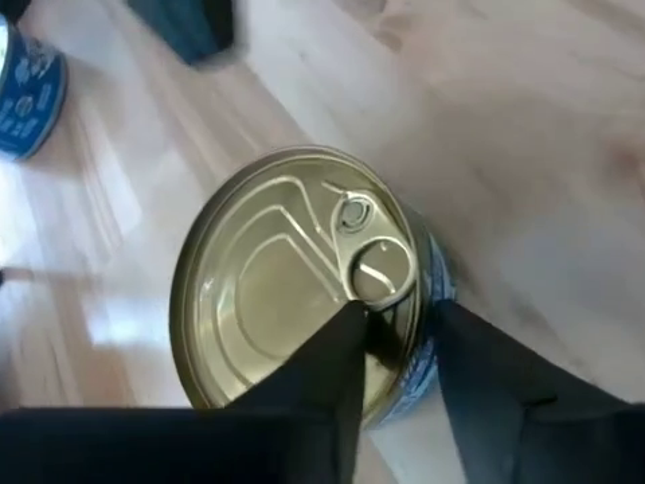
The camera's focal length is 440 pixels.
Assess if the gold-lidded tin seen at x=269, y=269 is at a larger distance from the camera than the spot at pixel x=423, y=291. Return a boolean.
true
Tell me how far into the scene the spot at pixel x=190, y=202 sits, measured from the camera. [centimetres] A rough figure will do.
20cm
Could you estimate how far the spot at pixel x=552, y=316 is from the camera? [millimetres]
109mm
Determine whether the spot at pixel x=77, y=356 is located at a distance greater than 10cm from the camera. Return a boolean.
true
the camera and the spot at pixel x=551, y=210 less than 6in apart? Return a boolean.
true
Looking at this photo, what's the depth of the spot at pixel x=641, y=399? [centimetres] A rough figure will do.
9cm
